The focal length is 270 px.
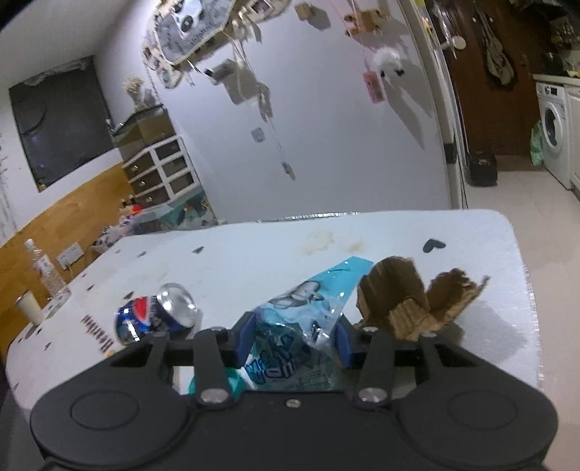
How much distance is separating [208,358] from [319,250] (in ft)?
0.95

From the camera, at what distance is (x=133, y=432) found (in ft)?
0.12

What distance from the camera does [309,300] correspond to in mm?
136

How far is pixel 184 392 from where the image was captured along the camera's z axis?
0.718 ft

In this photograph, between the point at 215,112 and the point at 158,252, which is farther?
the point at 215,112

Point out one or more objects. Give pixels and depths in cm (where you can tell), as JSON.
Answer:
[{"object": "crumpled blue plastic wrapper", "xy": [290, 325], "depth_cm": 11.9}, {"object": "paper cup", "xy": [30, 305]}, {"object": "crushed Pepsi can", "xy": [156, 315], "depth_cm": 26.9}, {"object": "water bottle", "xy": [47, 271]}]

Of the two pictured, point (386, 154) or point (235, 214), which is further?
point (235, 214)

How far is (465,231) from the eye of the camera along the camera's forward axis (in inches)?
10.74

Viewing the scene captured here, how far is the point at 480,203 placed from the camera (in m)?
1.61

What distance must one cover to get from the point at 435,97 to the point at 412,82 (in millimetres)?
84

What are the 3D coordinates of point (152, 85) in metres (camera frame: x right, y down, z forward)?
(-0.754, -0.869, 1.067)

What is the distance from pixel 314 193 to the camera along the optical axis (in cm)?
104.5

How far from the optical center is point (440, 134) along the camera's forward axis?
2.267ft

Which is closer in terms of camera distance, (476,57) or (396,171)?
(396,171)

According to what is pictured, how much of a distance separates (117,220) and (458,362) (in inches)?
68.77

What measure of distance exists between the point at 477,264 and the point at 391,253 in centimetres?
10.2

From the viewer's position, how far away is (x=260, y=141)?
1.02 meters

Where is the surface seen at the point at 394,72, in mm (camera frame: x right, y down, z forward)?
(280, -514, 613)
